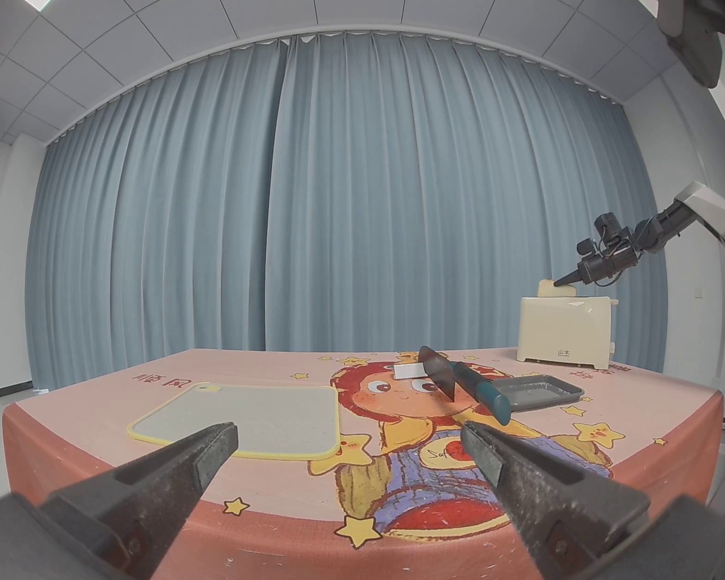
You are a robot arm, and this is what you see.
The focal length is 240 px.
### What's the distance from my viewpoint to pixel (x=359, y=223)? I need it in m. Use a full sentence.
The z-distance from the camera to pixel (x=359, y=223) is 1.198 metres.

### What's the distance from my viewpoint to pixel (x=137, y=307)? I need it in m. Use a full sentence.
The z-distance from the camera to pixel (x=137, y=307) is 1.134 metres.

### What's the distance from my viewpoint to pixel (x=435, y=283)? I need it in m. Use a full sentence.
The z-distance from the camera to pixel (x=435, y=283) is 1.195 metres.

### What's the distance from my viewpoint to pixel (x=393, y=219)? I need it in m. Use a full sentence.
The z-distance from the camera to pixel (x=393, y=219) is 1.204 metres.

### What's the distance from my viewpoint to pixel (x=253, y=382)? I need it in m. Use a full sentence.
The z-distance from the camera to pixel (x=253, y=382) is 0.397 metres.

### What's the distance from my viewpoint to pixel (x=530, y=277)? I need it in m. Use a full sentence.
The z-distance from the camera to pixel (x=530, y=277) is 1.219 metres.

